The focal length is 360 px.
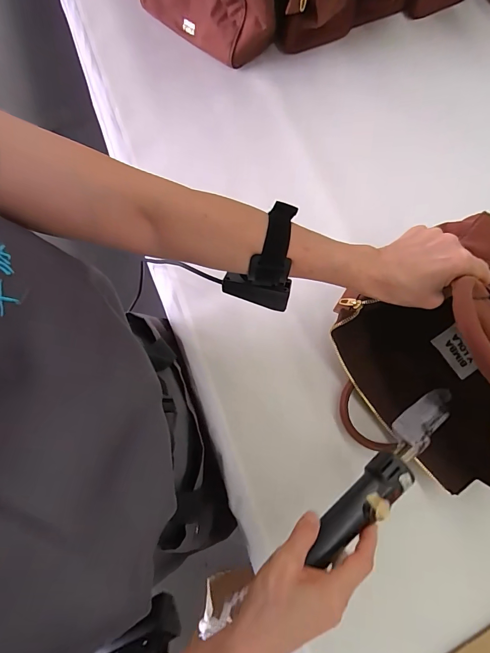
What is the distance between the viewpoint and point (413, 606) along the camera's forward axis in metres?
0.395

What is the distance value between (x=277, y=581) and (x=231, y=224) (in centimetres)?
28.2

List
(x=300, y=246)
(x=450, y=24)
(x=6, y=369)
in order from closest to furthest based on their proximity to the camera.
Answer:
1. (x=6, y=369)
2. (x=300, y=246)
3. (x=450, y=24)

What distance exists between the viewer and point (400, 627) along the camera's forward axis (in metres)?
0.383

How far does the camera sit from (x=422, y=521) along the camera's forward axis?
1.440 ft

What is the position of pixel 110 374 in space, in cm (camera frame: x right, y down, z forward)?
(-9.1, 3.2, 24.2)

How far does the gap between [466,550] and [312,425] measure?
0.748 feet

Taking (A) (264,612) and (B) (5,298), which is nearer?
(B) (5,298)

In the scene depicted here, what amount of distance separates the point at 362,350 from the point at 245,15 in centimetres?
54.7

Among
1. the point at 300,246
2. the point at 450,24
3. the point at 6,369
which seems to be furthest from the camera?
the point at 450,24

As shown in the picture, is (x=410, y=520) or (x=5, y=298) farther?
(x=410, y=520)

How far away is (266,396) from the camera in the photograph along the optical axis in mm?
461

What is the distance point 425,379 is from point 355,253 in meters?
0.218

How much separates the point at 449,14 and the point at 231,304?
70.0 centimetres

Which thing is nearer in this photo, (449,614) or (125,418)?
(125,418)

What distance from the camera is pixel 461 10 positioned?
0.673m

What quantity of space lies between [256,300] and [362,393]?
0.187 meters

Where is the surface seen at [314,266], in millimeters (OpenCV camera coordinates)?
(62, -54, 318)

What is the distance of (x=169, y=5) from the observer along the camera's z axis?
644mm

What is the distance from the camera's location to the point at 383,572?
0.417m

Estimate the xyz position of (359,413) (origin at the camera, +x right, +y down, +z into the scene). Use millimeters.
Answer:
(139, 106, 434)

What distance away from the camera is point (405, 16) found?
0.665m

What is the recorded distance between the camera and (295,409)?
449mm
